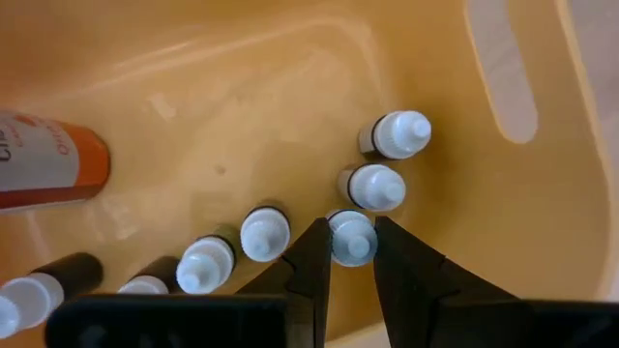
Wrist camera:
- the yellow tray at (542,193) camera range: 8.9 centimetres
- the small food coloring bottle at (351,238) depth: 9.2 centimetres
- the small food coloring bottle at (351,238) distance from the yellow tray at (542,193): 5.6 centimetres
